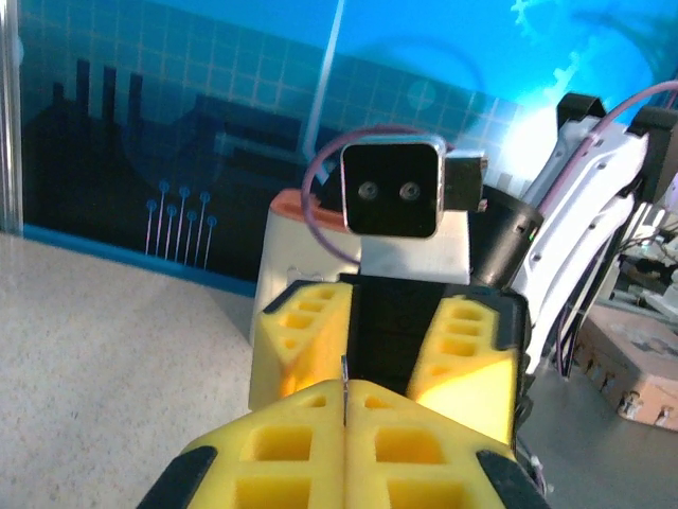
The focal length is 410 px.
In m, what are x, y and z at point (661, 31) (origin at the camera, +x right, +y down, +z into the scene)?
(0.470, -0.324, 0.597)

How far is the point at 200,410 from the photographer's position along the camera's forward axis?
1.462ft

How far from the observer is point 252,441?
0.069 m

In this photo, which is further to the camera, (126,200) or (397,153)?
(126,200)

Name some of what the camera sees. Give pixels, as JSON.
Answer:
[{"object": "key", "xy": [344, 373]}]

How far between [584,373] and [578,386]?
55 mm

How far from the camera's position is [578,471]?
49.9 centimetres

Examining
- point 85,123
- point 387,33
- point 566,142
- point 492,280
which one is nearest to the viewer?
point 492,280

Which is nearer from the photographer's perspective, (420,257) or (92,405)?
(420,257)

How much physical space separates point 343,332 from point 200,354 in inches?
16.71

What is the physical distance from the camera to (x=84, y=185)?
71.7cm

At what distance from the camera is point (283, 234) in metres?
0.499

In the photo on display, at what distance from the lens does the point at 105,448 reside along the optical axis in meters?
0.376

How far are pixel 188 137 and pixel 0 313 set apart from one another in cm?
35.9

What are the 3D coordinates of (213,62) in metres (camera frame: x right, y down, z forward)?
(-0.194, -0.296, 0.633)

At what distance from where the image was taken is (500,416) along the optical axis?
0.110 meters

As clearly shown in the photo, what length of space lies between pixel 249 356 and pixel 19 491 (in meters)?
0.266

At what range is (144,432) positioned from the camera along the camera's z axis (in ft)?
1.322
